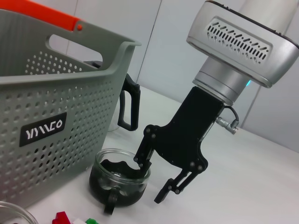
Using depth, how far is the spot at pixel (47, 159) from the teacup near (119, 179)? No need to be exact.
approx. 4 inches
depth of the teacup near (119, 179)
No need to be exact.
approx. 14 inches
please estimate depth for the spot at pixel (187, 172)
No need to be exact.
approx. 13 inches
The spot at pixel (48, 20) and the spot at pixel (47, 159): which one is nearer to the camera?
the spot at pixel (47, 159)
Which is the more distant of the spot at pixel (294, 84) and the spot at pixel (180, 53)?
the spot at pixel (180, 53)
